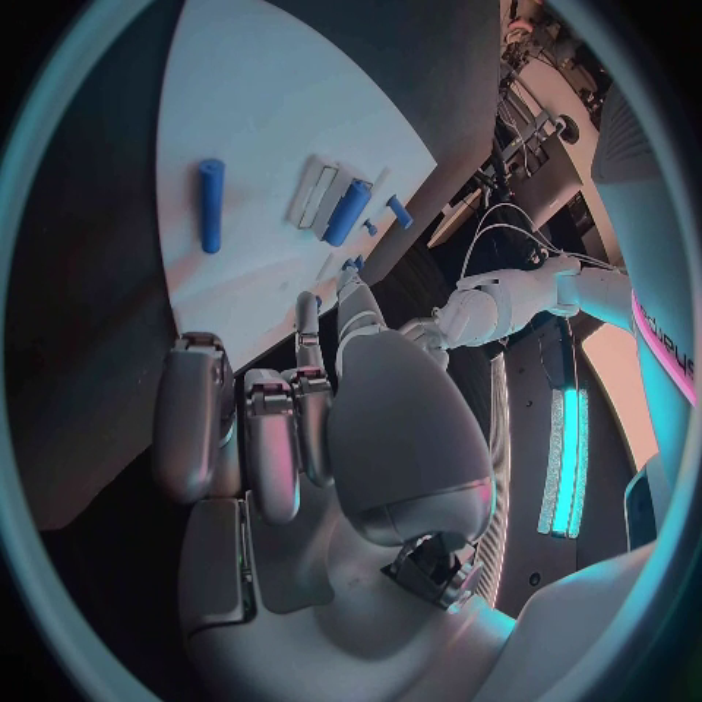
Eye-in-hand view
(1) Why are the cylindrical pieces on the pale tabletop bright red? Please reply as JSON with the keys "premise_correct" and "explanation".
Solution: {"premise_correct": false, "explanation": "The cylindrical pieces on the pale tabletop are blue, not red."}
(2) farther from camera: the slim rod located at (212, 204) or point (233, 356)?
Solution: point (233, 356)
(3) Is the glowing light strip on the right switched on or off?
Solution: The light strip is switched on.
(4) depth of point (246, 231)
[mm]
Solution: 137
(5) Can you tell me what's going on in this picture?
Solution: A wide-angle view shows a grey robotic hand in front of a pale table holding several small parts, with another white robotic arm reaching in and a cluttered room behind.
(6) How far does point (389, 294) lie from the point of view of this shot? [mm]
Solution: 1367
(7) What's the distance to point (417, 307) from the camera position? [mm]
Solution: 1604
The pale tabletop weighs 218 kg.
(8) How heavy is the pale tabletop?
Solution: 218 kg
